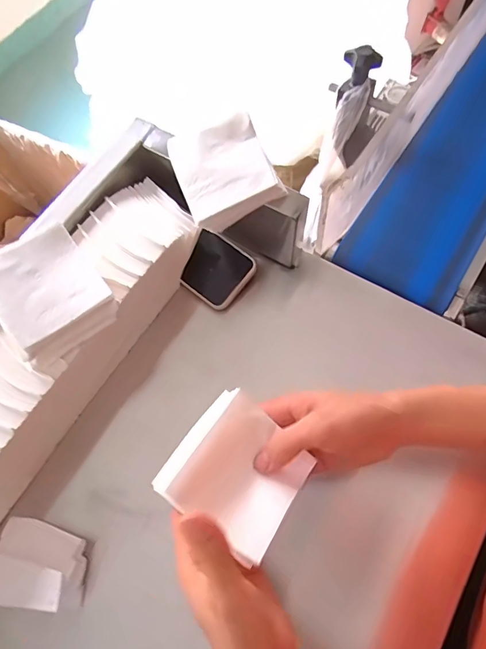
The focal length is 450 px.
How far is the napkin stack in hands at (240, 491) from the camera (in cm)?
34.1
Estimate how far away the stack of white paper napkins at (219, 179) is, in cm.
45.4
